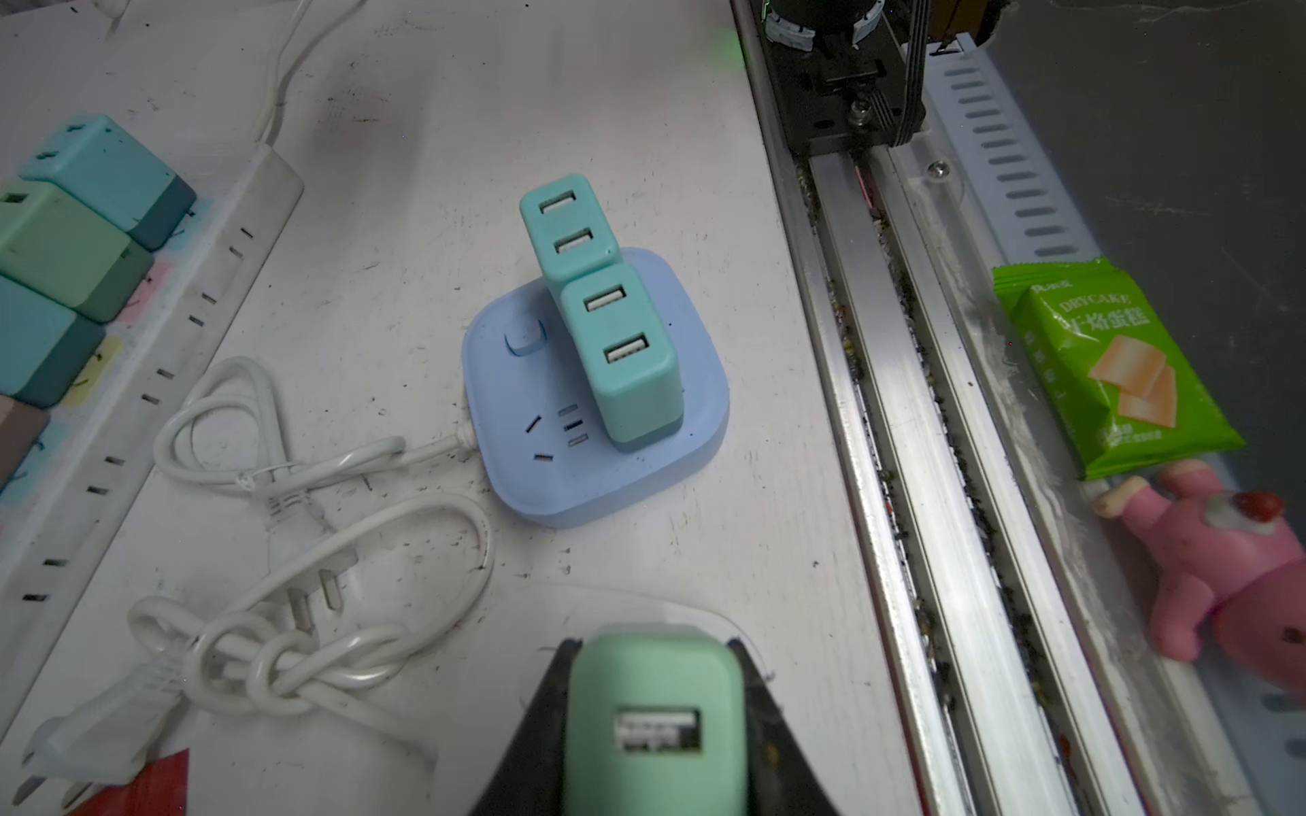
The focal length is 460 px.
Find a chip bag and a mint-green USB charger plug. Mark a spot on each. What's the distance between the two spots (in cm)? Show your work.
Chip bag: pixel (1136, 406), depth ~ 15.7 cm
Mint-green USB charger plug: pixel (600, 296), depth ~ 13.9 cm
Gap in the image plane ~ 18.4 cm
Depth gap = 15.7 - 13.9 = 1.8 cm
Straight-line distance = sqrt(gap in the image plane**2 + depth gap**2) = sqrt(18.4**2 + 1.8**2) = 18.5 cm
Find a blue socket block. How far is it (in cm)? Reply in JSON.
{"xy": [147, 188], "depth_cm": 23.3}
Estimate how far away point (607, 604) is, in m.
0.17
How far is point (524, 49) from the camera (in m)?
0.33
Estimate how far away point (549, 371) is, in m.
0.18
